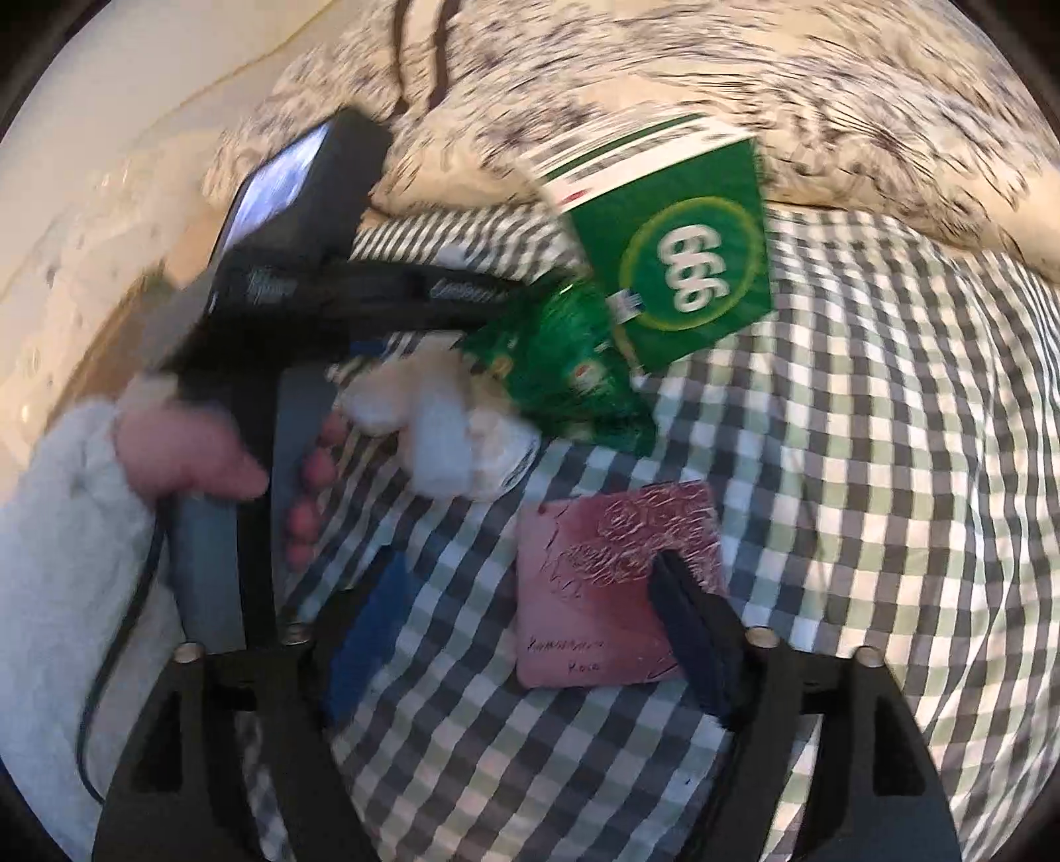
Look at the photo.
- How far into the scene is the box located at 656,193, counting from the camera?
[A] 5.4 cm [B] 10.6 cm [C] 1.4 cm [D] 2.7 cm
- B
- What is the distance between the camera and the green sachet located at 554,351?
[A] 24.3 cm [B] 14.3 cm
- B
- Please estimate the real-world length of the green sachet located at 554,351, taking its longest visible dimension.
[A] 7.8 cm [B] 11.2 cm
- A
